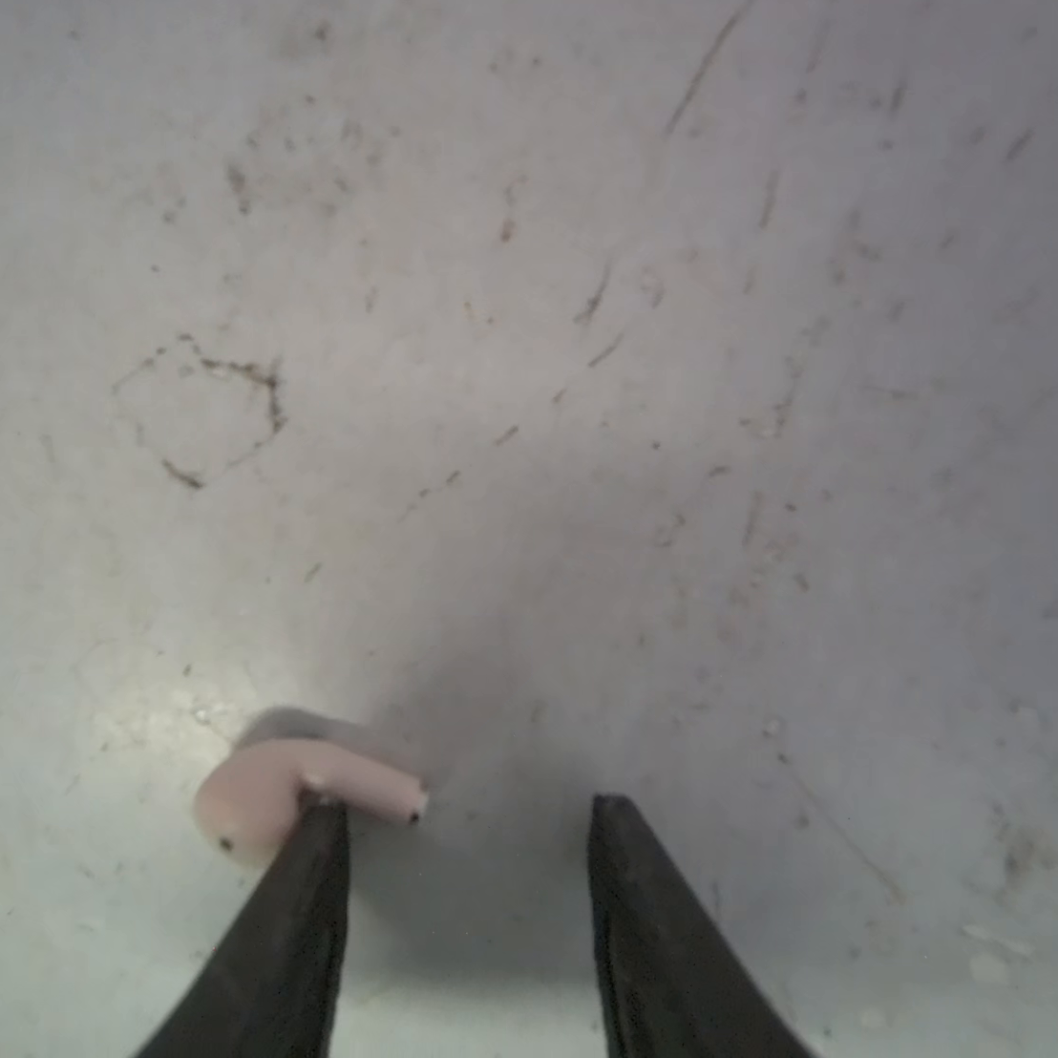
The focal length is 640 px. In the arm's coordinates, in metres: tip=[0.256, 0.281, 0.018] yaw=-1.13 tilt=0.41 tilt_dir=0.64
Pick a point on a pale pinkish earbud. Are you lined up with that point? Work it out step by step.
Pale pinkish earbud: pixel (270, 795)
Going straight down, the gripper lands at: (466, 824)
Offset right in the picture ≈ -0.029 m
Offset up in the picture ≈ 0.005 m
Picture right, in the arm's axes = (cos(yaw), sin(yaw)) = (cos(-1.13), sin(-1.13)) = (0.427, -0.904)
Picture up, in the arm's axes = (-sin(yaw), cos(yaw)) = (0.904, 0.427)
Move = offset right · picture right + offset up · picture up = -0.029 · (0.427, -0.904) + 0.005 · (0.904, 0.427) = (-0.008, 0.028) m
Goal = tip + move = (0.256, 0.281) + (-0.008, 0.028) = (0.248, 0.309) m
Length of the move = √((-0.008)² + 0.028²) = 0.029 m
Lined up (within 0.02 m)? 0.029 ≥ 0.02, so no
